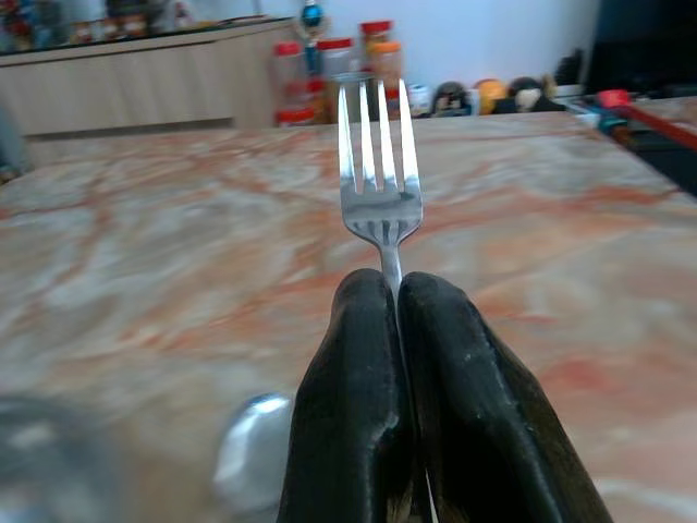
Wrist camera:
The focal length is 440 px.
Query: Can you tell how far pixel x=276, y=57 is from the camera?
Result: 104.3 centimetres
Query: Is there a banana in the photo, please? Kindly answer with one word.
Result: No
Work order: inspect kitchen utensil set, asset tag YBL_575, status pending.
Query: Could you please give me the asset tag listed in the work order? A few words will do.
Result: YBL_575
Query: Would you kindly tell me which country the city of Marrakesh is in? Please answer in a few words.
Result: Morocco
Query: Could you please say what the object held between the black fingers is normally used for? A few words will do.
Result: Eating food
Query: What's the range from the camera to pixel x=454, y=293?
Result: 7.7 centimetres
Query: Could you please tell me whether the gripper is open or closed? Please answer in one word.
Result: Closed
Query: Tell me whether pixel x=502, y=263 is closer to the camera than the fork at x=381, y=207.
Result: no
